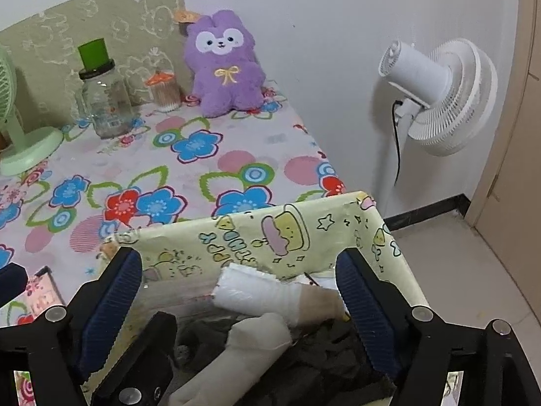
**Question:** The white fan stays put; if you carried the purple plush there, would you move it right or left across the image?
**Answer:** right

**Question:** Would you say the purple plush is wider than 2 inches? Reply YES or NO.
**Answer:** YES

